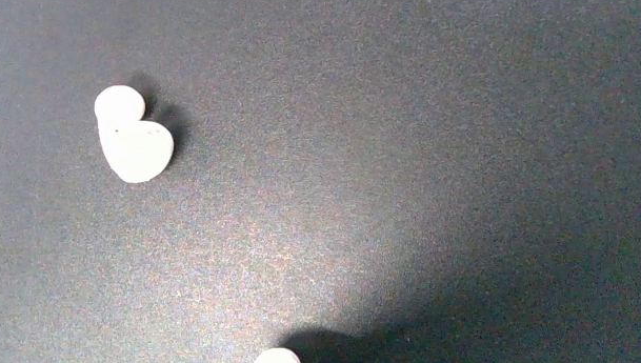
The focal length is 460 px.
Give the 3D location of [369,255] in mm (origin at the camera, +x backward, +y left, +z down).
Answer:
(-109, -11, 17)

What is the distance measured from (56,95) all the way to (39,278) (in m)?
0.065

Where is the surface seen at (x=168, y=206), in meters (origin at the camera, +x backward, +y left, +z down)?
(-0.131, 0.044, 0.007)

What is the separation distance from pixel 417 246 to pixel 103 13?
0.113 metres

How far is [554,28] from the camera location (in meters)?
0.089

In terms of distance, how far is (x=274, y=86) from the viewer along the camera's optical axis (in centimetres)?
11.3

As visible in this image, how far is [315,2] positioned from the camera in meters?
0.106

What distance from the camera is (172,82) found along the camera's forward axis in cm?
12.5

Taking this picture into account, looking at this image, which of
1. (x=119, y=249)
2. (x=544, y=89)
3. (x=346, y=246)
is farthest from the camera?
(x=119, y=249)

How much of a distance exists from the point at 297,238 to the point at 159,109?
55mm

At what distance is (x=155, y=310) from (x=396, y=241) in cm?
7.8

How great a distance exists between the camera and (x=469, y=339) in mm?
102

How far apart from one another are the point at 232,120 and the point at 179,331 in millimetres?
65

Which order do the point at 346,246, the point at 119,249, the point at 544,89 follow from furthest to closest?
1. the point at 119,249
2. the point at 346,246
3. the point at 544,89

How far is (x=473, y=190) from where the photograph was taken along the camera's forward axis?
98 mm

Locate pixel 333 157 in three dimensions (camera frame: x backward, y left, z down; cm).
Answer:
(-11.0, -0.3, -0.6)

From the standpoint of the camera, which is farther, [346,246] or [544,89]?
[346,246]

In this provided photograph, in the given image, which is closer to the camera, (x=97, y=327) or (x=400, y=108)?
(x=400, y=108)

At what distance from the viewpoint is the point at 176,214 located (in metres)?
0.130

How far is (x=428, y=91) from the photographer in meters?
0.099

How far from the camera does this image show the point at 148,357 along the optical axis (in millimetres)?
140

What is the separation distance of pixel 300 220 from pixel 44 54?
10.5 centimetres

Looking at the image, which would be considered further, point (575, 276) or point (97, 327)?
point (97, 327)
